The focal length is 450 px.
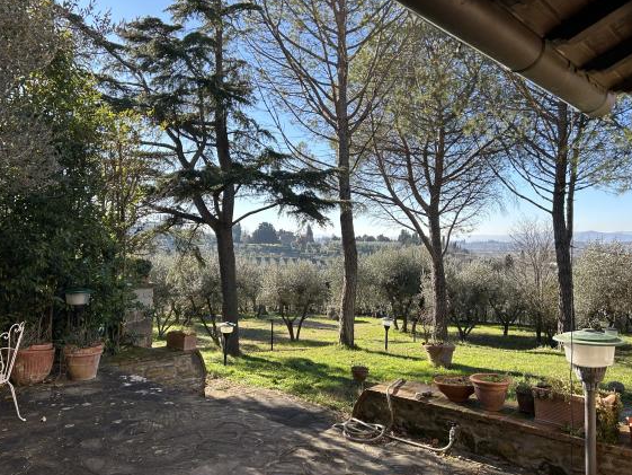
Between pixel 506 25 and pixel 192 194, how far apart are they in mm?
9146

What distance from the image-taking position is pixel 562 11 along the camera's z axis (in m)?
1.43

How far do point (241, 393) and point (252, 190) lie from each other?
4.95 meters

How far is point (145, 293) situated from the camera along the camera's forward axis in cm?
777

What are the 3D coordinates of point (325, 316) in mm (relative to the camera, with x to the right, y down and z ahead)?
(573, 5170, 29615)

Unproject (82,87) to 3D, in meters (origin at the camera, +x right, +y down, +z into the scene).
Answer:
(-3.27, -2.10, 6.22)

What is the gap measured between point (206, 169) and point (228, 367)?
13.7 feet

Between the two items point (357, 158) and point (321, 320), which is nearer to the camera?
point (357, 158)

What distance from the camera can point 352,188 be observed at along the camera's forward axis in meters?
13.4

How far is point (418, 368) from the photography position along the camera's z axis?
8441 mm

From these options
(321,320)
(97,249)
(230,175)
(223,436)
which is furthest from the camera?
(321,320)

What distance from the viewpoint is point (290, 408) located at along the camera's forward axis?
554 cm

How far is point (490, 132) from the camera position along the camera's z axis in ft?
37.9

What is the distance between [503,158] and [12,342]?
38.6 feet

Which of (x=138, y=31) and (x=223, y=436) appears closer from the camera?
(x=223, y=436)

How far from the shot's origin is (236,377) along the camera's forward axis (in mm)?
7827

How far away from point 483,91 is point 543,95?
55.7 inches

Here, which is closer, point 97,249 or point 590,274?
point 97,249

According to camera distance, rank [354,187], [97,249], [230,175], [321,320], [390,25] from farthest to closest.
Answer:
[321,320] > [354,187] > [390,25] > [230,175] > [97,249]

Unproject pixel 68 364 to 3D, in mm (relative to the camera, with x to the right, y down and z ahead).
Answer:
(-2906, 1493, 5188)

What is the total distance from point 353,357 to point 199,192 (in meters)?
4.95

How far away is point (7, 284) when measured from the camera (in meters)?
5.16

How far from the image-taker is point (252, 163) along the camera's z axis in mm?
10483
